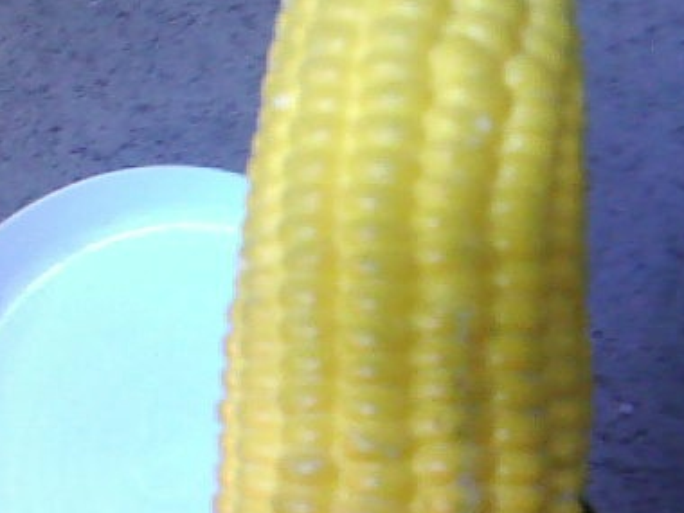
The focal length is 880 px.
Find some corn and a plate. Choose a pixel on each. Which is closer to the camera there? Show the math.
Corn: at (407, 405), depth: about 8.8 cm
Plate: at (42, 450), depth: about 29.2 cm
Compare the depths: 8.8 < 29.2
Closer: corn
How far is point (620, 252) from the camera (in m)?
0.269
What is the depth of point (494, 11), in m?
0.098
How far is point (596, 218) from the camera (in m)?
0.273
